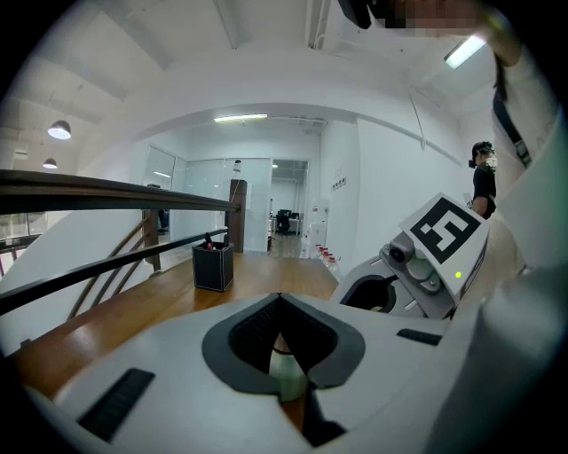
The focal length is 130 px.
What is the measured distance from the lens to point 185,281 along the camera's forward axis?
34.7cm

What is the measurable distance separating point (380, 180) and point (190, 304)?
1.796 m

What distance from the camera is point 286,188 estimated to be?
5.140 metres

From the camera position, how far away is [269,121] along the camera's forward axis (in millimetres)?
2993

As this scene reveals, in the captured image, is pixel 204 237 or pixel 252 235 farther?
pixel 252 235

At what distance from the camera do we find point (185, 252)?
2689mm

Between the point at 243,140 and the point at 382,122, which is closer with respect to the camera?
the point at 382,122

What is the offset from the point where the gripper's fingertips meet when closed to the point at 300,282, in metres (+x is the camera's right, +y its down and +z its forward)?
(0.051, 0.134, 0.321)

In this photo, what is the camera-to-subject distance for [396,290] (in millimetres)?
110

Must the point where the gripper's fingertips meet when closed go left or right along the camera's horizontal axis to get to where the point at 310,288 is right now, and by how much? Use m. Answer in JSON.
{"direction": "right", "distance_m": 0.077}

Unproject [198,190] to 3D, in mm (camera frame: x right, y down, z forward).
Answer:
(-2356, -1029, 3302)

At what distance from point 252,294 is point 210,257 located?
0.491 feet

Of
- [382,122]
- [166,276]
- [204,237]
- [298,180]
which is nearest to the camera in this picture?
[166,276]

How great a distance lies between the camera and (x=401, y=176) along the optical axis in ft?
4.097

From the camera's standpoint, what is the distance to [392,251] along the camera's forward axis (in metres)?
0.119

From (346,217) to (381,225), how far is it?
42.6 cm

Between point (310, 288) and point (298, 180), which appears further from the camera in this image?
point (298, 180)

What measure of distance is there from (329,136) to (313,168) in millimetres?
961

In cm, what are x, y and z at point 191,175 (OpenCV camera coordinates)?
(-261.9, -148.7, 325.0)

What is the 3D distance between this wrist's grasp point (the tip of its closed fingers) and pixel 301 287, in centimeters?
32.0

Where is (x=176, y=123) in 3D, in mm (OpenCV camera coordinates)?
(-1542, -1498, 1329)

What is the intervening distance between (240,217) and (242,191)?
0.280m

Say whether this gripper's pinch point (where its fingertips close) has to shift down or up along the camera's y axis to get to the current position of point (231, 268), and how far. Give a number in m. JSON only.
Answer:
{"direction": "down", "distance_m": 0.075}

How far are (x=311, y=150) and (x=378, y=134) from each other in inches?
84.30

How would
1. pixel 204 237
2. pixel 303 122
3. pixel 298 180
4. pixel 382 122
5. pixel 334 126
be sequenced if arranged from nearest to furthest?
pixel 204 237 < pixel 382 122 < pixel 334 126 < pixel 303 122 < pixel 298 180

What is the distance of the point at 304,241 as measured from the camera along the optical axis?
303.2 cm

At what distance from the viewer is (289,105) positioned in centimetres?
121.2
